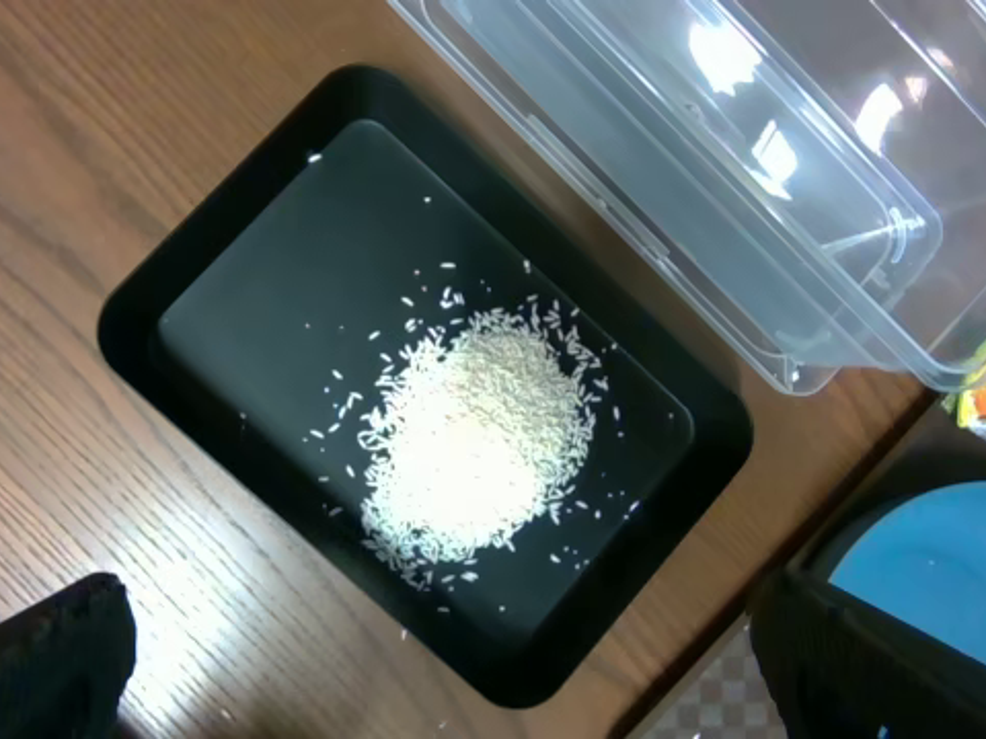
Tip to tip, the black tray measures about 29 cm.
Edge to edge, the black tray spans 20 cm.
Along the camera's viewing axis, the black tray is 35 cm out.
